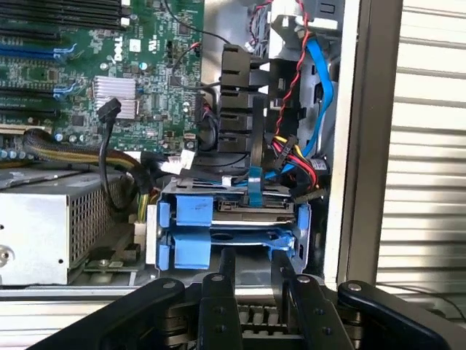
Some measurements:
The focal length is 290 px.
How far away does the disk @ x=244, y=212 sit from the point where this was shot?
approximately 22.3 centimeters
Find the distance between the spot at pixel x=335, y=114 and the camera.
approximately 20.7 centimeters
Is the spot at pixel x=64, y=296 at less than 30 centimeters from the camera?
yes
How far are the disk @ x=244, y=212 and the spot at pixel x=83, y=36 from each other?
approximately 27.3 centimeters
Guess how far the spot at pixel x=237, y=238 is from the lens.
approximately 25.7 centimeters
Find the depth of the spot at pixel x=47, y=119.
approximately 32.0 centimeters
